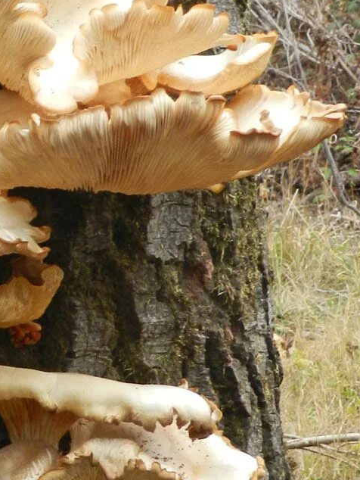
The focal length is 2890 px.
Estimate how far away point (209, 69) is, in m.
1.76
